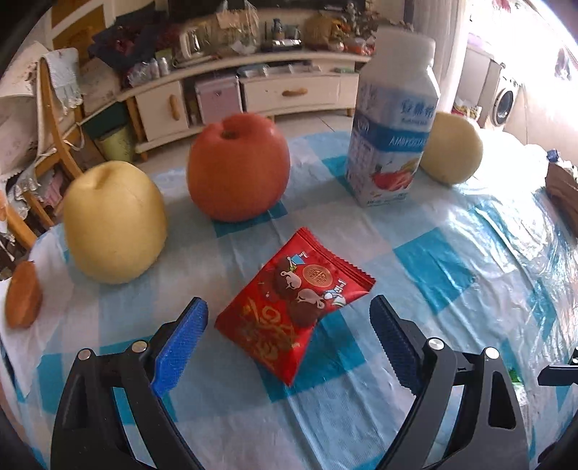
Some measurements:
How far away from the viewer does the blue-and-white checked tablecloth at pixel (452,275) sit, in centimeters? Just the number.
13.0
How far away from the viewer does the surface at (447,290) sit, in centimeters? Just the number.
12.3
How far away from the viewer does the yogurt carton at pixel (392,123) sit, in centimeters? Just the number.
11.2
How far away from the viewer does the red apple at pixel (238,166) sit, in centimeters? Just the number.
12.2
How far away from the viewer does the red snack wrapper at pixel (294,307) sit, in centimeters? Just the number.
10.0
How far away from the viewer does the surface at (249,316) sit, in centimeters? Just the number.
10.1
